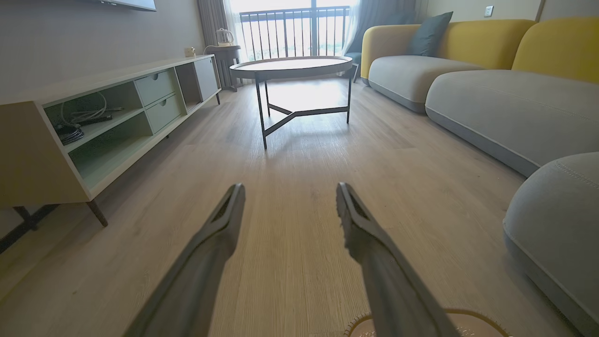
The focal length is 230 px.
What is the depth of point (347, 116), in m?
1.750
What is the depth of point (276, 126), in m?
1.491
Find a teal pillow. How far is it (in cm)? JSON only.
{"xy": [425, 41], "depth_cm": 224.2}
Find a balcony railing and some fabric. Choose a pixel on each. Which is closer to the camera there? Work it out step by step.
Balcony railing: at (300, 32), depth ~ 332.9 cm
Fabric: at (545, 48), depth ~ 125.0 cm
Compare the depths: 125.0 < 332.9
Closer: fabric
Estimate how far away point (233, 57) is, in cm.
296.9
